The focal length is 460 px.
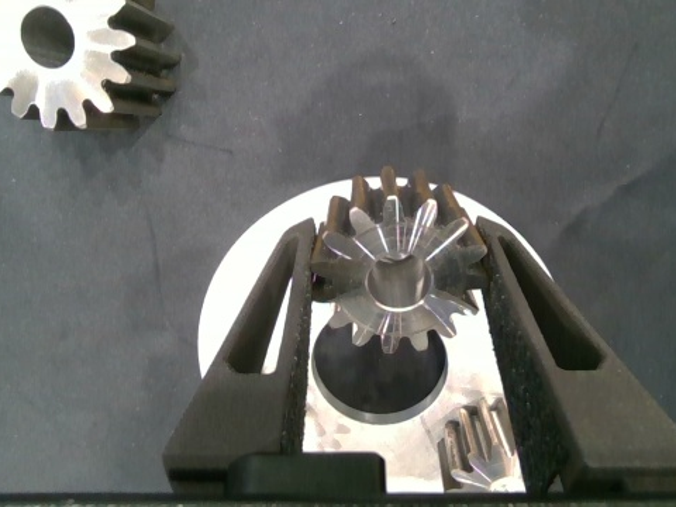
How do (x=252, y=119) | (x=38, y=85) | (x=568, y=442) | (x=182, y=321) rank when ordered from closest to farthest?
(x=568, y=442) < (x=38, y=85) < (x=252, y=119) < (x=182, y=321)

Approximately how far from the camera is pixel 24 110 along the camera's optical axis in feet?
0.445

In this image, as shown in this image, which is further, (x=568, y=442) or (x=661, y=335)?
(x=661, y=335)

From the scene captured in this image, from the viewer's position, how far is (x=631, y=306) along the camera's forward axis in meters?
0.161

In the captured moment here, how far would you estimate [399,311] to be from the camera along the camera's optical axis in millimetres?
109

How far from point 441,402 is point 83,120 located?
6.08 inches

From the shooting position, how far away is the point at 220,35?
15.4 centimetres

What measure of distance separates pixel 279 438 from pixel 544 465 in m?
0.044

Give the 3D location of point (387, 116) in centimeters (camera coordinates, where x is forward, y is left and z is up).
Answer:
(15.4, -1.7, 4.6)

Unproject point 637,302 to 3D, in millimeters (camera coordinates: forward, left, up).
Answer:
(161, -108, -18)

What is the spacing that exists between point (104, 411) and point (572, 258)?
198mm

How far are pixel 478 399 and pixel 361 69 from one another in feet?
0.415

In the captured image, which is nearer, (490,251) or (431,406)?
(490,251)

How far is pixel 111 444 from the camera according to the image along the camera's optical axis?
0.201 m

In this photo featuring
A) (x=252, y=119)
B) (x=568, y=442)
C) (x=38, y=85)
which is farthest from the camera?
(x=252, y=119)

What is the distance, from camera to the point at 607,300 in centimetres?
16.1

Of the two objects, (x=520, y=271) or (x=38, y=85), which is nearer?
(x=520, y=271)

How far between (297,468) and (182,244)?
0.422 ft

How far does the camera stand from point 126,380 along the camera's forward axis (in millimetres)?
192

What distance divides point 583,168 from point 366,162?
0.073 meters

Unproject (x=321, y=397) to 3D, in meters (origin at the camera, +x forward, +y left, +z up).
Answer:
(0.180, 0.006, -0.057)

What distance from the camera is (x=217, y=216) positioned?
170 millimetres

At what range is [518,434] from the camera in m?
0.088
